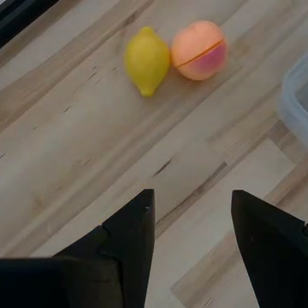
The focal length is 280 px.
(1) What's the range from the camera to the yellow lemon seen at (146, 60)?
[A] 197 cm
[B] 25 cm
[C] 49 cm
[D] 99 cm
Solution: [B] 25 cm
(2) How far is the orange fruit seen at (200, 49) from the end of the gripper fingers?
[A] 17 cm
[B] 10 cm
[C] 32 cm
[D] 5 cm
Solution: [A] 17 cm
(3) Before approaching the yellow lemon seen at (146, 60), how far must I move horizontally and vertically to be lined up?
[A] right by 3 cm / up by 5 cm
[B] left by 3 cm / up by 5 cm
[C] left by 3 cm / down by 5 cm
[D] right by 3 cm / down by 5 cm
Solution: [B] left by 3 cm / up by 5 cm
